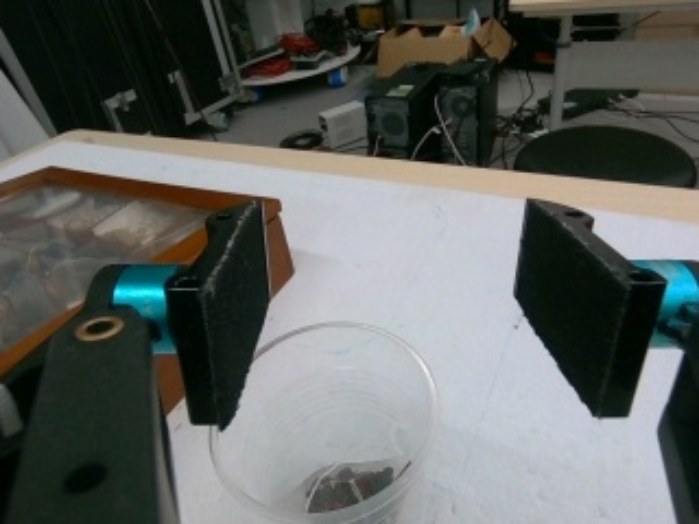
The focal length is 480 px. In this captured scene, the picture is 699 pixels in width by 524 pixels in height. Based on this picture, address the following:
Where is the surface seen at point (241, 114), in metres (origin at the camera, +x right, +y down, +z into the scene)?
(-0.602, -0.824, 2.654)

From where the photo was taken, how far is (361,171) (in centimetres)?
49.7

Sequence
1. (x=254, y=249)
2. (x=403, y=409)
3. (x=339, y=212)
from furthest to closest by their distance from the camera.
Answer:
(x=339, y=212)
(x=403, y=409)
(x=254, y=249)

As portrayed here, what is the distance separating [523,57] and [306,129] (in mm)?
1244

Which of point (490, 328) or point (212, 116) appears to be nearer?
point (490, 328)

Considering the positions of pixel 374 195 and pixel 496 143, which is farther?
pixel 496 143

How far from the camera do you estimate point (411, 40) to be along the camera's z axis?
237.7 cm

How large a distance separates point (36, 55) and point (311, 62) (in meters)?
1.495

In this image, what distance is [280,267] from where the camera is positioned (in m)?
0.333

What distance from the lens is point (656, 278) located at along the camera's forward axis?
0.241 ft

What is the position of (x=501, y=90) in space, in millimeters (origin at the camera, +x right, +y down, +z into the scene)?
(752, -849, 2332)

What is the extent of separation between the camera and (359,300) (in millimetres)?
318

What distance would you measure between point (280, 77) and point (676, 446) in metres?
2.847

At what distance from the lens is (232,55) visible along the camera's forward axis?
8.264 ft

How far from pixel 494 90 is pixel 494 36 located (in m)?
0.777

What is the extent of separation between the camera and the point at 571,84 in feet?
5.144

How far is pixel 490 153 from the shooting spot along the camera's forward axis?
6.001 feet
